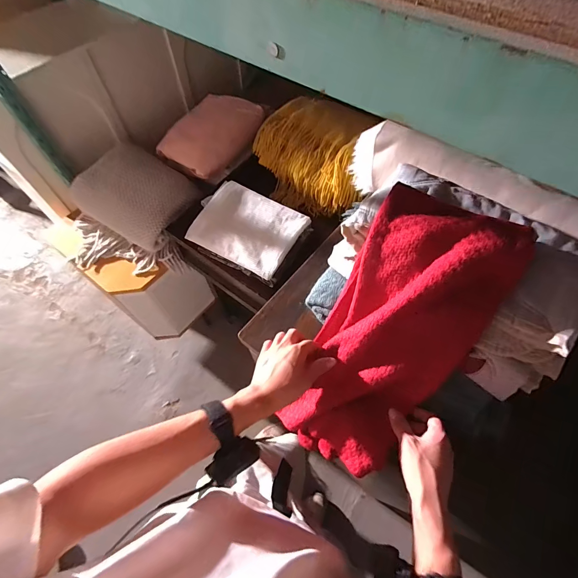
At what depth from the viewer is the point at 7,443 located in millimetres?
1467

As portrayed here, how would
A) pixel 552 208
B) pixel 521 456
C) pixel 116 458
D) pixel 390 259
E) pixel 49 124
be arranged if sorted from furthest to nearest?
pixel 521 456
pixel 49 124
pixel 552 208
pixel 390 259
pixel 116 458

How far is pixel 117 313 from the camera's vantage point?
1.809 metres

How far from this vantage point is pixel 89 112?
1166mm

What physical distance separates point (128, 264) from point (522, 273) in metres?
1.071

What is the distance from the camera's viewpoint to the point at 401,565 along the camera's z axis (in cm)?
37.4

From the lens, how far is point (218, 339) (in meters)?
1.629

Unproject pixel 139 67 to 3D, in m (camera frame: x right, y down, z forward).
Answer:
(-0.572, -0.848, 1.250)

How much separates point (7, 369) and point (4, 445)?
0.363 metres

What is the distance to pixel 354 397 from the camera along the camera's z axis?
53.1 centimetres

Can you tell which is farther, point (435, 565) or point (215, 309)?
point (215, 309)

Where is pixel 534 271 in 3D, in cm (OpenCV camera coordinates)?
(34.9, -2.5, 46.5)

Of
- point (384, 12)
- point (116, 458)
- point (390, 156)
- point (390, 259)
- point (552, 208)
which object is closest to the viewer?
point (384, 12)

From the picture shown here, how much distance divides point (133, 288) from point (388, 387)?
87.9 centimetres

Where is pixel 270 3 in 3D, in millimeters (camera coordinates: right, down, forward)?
(-13, -198, 227)

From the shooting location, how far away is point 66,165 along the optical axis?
3.683 ft

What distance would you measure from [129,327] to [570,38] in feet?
6.064

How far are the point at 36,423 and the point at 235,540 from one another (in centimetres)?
167.4

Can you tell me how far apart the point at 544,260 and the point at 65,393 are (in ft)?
6.333

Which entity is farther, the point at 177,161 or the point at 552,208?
the point at 177,161

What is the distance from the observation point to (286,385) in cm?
47.4

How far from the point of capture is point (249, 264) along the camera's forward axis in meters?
0.810

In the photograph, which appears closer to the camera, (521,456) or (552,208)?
(552,208)
